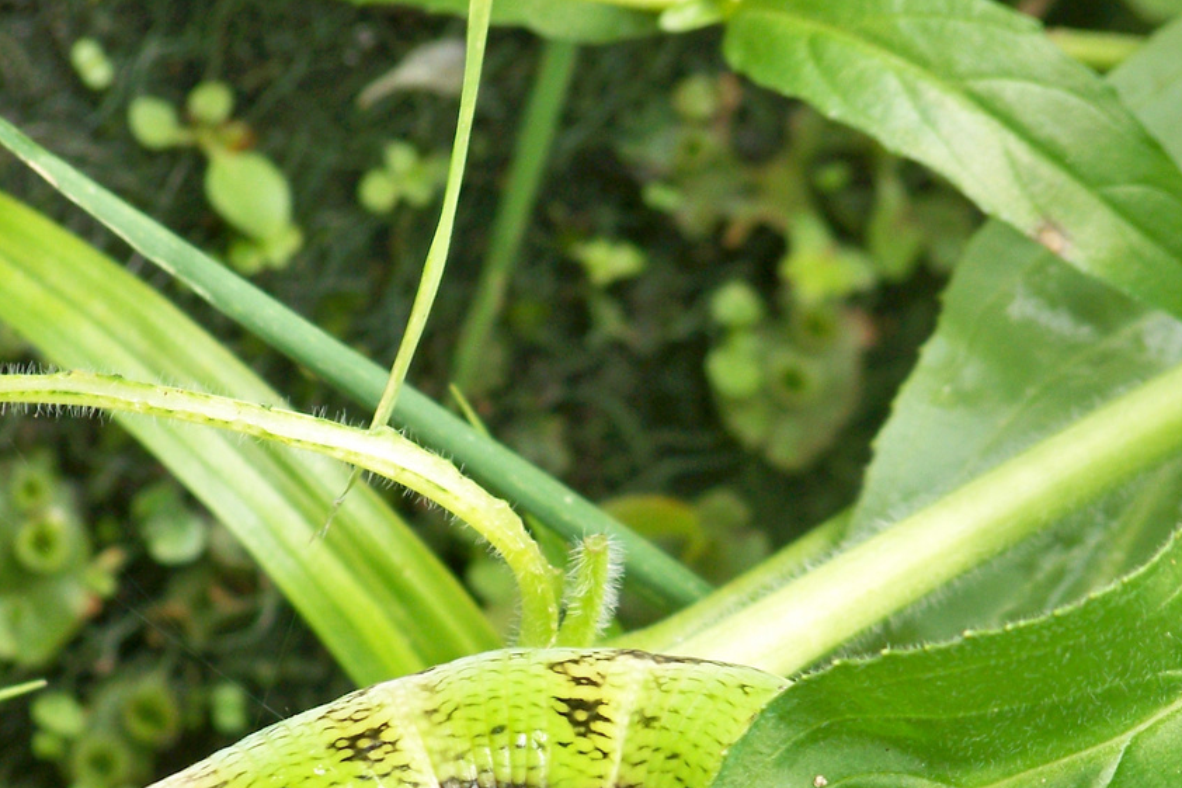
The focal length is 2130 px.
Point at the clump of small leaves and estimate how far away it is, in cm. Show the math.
Pixel: (13, 563)
Edge pixels: (7, 660), (24, 455)
Size in pixels = √((24 − 7)² + (660 − 455)²) = 206 px
True size ≈ 1.2 cm
Distance from the camera = focal length × true size / size in pixels = 2130 × 1.2 / 206 = 12.4 cm
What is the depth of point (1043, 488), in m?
0.11
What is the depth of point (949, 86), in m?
0.10
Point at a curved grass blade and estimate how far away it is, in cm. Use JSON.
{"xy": [334, 368], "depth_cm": 10.1}
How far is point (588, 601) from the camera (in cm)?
10.0
